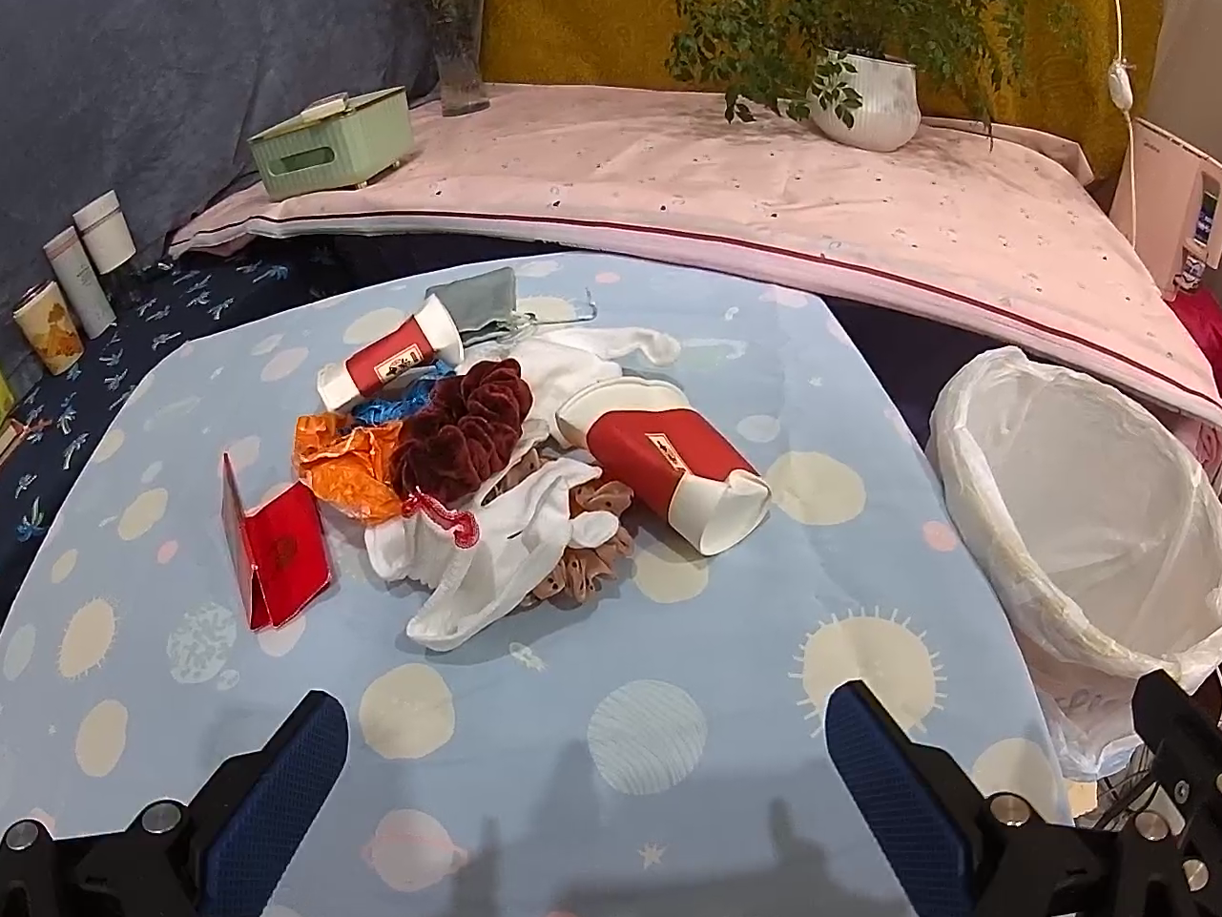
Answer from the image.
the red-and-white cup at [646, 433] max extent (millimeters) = 102
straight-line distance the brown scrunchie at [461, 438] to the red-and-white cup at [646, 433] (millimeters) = 84
